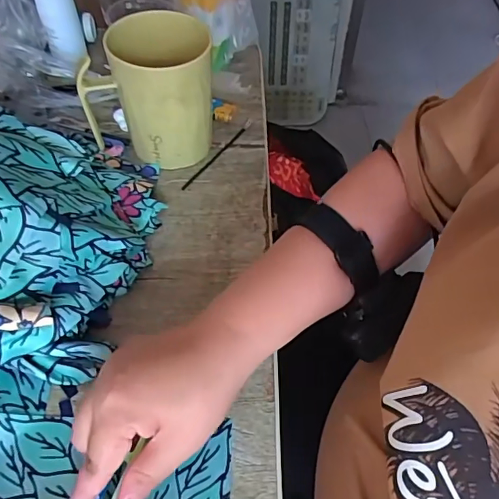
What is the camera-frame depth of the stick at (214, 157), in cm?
45.4
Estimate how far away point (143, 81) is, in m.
0.37
